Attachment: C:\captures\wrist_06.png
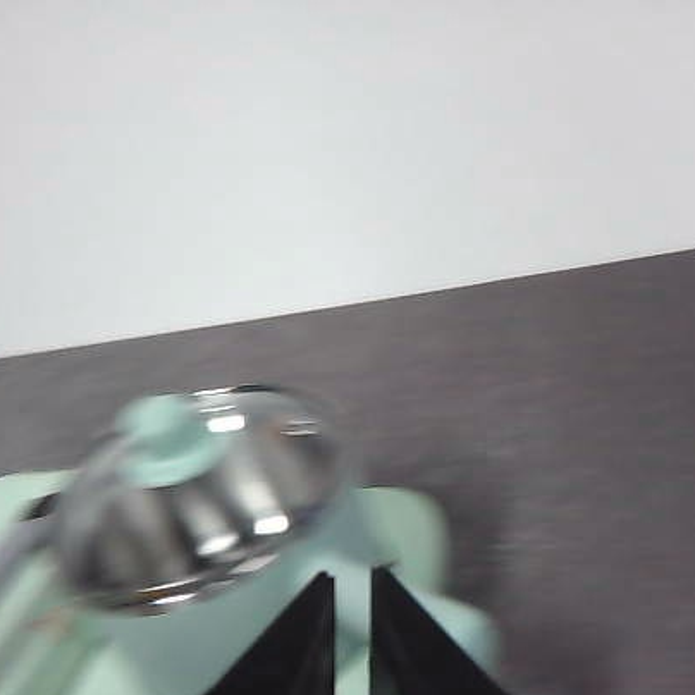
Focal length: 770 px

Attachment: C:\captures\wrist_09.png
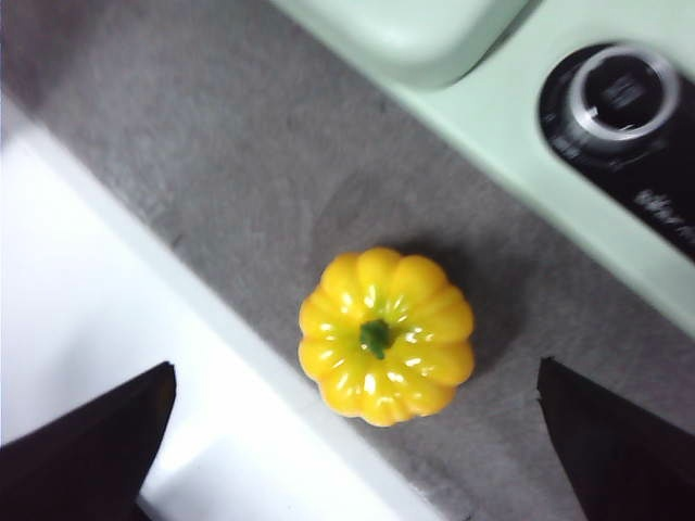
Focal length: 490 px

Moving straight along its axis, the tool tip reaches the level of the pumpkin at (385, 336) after 0.076 metres.
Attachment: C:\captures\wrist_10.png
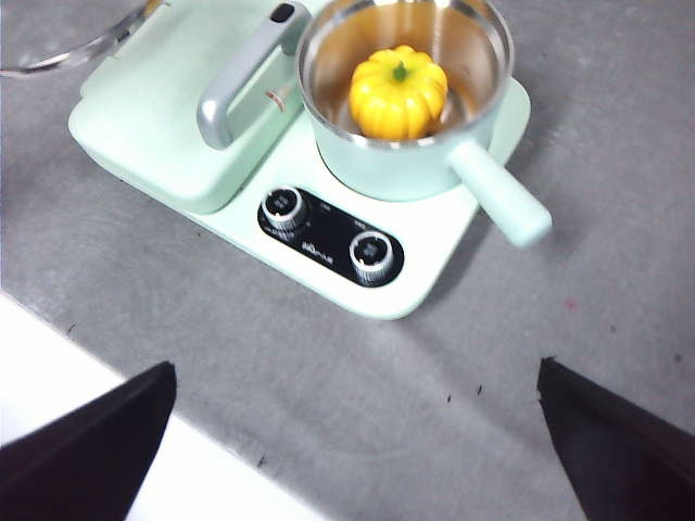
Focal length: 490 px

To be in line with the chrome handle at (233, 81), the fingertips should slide 0.096 metres to the left.
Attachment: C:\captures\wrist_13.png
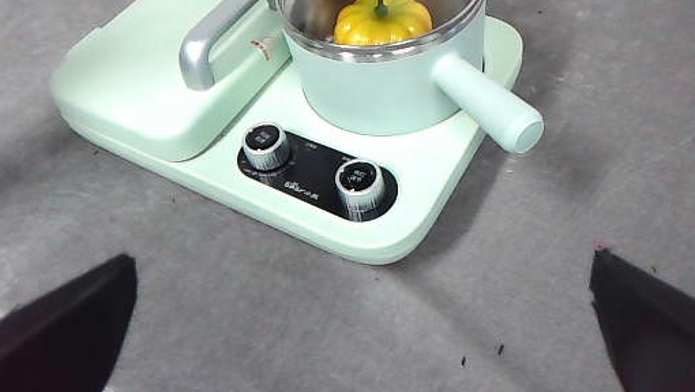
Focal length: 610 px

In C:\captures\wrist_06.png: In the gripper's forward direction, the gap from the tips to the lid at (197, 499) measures 0.232 metres.
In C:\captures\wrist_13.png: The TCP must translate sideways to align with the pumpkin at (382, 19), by 0.016 metres to the right.
